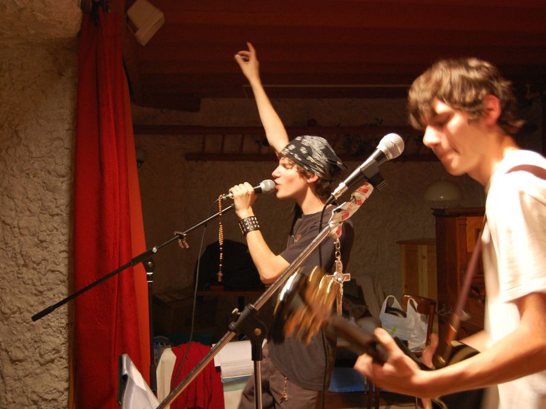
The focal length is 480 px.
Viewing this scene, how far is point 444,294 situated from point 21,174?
2.57 meters

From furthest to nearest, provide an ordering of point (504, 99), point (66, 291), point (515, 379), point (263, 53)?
point (263, 53), point (66, 291), point (504, 99), point (515, 379)

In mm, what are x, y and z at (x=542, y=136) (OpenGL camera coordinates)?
(2789, 702, -4874)

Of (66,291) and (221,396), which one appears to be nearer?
(66,291)

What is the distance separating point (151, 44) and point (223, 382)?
7.54 ft

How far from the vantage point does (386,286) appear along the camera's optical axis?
551cm

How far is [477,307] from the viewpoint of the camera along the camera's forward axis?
2806mm

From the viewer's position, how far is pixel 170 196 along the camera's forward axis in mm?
5221

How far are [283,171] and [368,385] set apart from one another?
220cm

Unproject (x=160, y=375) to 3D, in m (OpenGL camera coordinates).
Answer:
(-0.67, -1.02, -2.85)

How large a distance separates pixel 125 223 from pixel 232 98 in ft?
11.9

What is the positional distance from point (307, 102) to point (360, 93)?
27.0 inches

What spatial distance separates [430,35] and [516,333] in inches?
118

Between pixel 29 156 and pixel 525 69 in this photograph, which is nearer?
pixel 29 156

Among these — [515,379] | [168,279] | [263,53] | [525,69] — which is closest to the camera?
[515,379]

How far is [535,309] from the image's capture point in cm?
71

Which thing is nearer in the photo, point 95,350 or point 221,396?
point 95,350

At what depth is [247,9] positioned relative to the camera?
2.75 meters

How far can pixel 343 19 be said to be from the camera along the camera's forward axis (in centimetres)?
286

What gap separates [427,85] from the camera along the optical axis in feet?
3.31

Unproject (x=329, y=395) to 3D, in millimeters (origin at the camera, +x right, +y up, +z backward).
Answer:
(447, -1511, -3763)

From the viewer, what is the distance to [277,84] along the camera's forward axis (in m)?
4.34

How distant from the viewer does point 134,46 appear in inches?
127
